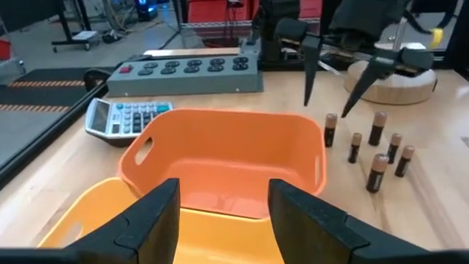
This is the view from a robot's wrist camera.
Which vertical edge of the frame is not the closest one to the dark copper-top battery at pixel (332, 116), right or left?

left

A puck slides from the dark copper-top battery at pixel (332, 116) horizontally toward the right border of the image. Will it go over the image's central vertical line?

no

